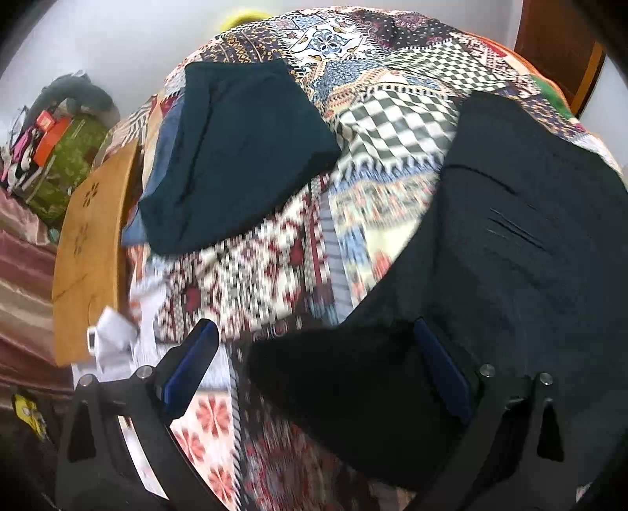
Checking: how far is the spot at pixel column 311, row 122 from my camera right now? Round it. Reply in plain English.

Depth: 25 centimetres.

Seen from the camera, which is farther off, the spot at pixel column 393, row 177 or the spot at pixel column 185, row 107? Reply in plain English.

I think the spot at pixel column 185, row 107.

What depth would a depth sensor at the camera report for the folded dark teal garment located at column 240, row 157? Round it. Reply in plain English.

Depth: 26 centimetres.

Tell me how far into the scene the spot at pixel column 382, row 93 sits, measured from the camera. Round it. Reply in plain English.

Approximately 20 centimetres.

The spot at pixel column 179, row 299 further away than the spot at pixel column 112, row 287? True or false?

false

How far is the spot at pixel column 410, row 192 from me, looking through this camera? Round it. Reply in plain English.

15 centimetres or so.

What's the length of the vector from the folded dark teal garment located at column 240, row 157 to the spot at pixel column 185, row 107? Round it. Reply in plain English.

Just about 15 centimetres.

